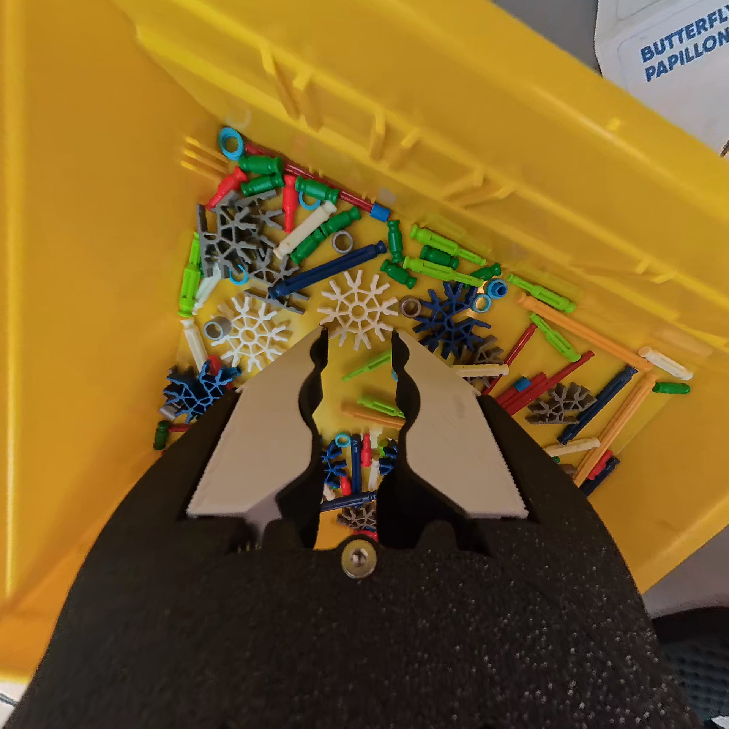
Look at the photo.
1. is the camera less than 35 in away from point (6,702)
no
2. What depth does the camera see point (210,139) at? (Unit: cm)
11.4 cm
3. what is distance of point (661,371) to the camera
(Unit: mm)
168 mm
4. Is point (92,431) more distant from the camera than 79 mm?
yes
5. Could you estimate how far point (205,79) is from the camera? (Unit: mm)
80 mm
